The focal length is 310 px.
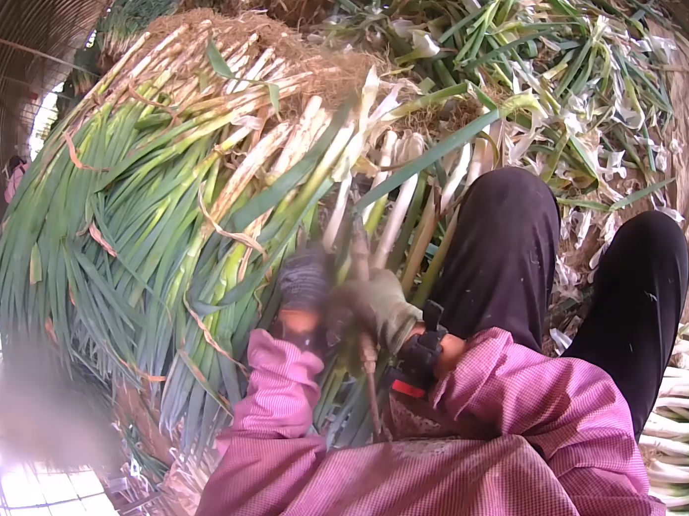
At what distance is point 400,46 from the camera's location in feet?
2.34

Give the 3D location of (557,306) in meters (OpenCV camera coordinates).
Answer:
(0.530, 0.123, 0.618)

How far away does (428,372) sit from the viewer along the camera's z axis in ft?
0.99

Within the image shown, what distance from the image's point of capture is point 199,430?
0.54 m

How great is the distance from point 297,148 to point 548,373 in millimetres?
474

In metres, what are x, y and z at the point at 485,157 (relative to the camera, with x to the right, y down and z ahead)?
(0.213, -0.153, 0.407)

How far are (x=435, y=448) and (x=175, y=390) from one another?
537 millimetres

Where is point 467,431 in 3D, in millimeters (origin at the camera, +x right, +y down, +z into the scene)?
(134, 191, 276)

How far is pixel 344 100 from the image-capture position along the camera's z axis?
46.6 centimetres

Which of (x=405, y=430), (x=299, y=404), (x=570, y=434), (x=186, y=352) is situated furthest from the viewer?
(x=186, y=352)

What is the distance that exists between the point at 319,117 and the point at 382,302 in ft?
1.09

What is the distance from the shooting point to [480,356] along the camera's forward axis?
261 millimetres

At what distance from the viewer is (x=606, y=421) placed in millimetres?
169

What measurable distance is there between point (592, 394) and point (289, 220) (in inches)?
19.30

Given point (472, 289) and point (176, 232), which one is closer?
point (472, 289)

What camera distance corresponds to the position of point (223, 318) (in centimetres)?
48.0

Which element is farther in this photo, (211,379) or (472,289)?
(211,379)

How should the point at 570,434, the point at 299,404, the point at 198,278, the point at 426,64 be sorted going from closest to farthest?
the point at 570,434 < the point at 299,404 < the point at 198,278 < the point at 426,64

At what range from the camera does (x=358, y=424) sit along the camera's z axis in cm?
44.5

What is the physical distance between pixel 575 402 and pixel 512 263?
0.16m

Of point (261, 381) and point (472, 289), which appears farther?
point (261, 381)

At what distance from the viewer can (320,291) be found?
1.398 feet

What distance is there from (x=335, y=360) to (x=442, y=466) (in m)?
0.26
